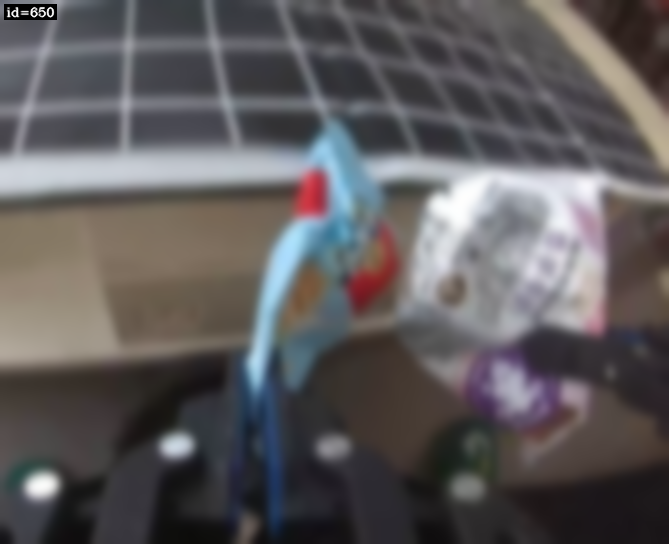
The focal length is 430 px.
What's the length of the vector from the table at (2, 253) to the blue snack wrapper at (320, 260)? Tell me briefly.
My estimate is 492 millimeters.
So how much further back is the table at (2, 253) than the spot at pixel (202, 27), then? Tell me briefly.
The gap is 206 millimeters.
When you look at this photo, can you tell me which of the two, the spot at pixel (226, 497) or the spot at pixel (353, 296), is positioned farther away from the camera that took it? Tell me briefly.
the spot at pixel (353, 296)
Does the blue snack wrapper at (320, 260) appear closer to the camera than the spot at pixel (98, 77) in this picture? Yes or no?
Yes.
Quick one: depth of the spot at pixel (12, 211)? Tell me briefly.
139 millimeters from the camera.
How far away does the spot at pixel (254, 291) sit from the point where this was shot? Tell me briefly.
It's 379 millimeters away.
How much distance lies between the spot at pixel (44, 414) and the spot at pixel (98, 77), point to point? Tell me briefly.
Just about 467 millimeters.
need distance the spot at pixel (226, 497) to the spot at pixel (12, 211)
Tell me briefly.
Best guess: 148 millimeters.
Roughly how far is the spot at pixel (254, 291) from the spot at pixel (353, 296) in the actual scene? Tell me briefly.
Looks like 246 millimeters.
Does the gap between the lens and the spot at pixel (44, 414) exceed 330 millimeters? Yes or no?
Yes.
